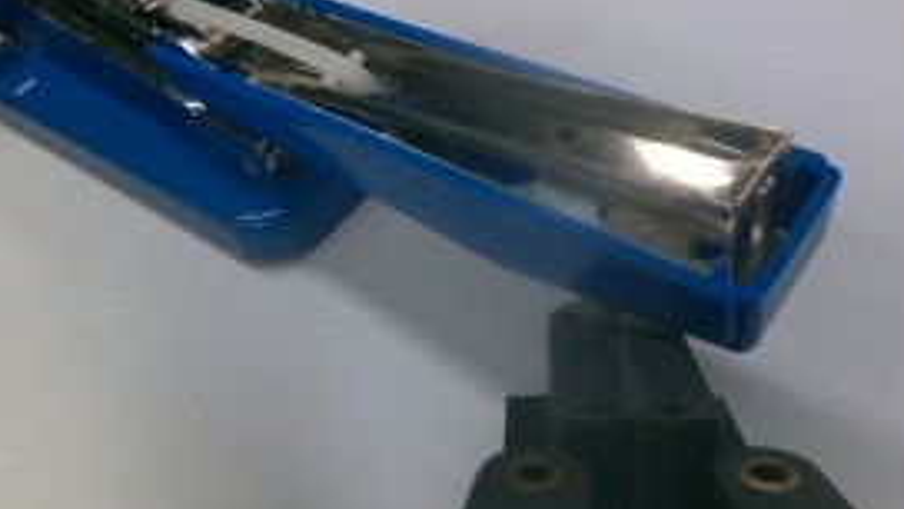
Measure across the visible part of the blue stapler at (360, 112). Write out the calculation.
Real size ≈ 4.3 cm
Edges: (318, 242), (390, 20)
Size in the image = √((390 − 318)² + (242 − 20)²) = 233 px
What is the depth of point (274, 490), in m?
0.113
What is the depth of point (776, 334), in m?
0.124
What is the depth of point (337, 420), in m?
0.119
